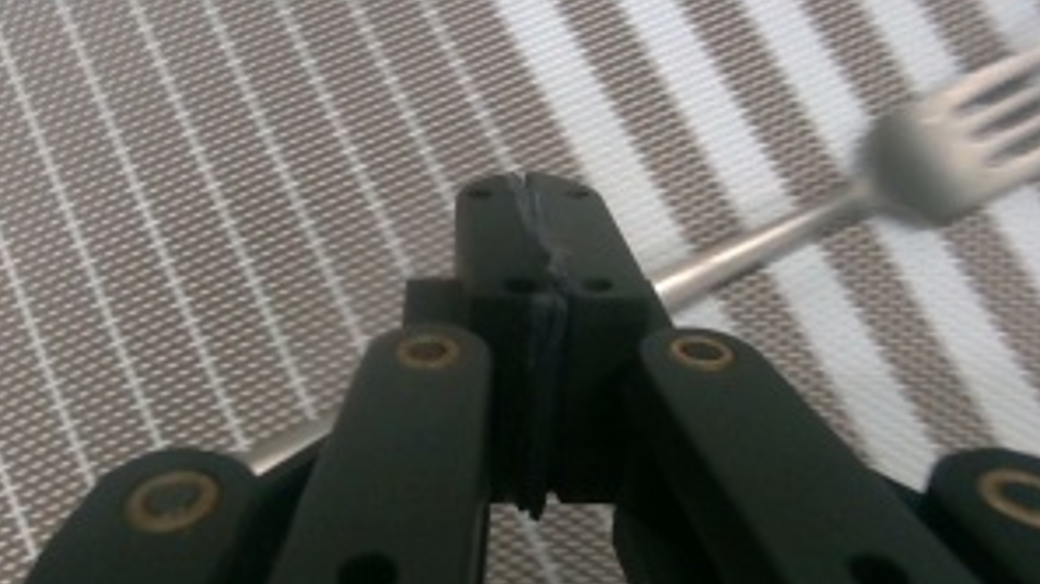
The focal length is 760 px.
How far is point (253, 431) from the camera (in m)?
0.130
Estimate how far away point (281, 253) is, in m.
0.136
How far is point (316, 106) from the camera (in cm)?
14.2
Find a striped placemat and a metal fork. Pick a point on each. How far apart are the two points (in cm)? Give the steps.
Striped placemat: pixel (57, 190), depth ≈ 13.7 cm
Metal fork: pixel (992, 138), depth ≈ 14.6 cm
Gap in the image plane ≈ 17.6 cm
Depth gap = 14.6 - 13.7 = 0.9 cm
Straight-line distance = sqrt(gap in the image plane^2 + depth gap^2) = sqrt(17.6^2 + 0.9^2) = 17.6 cm
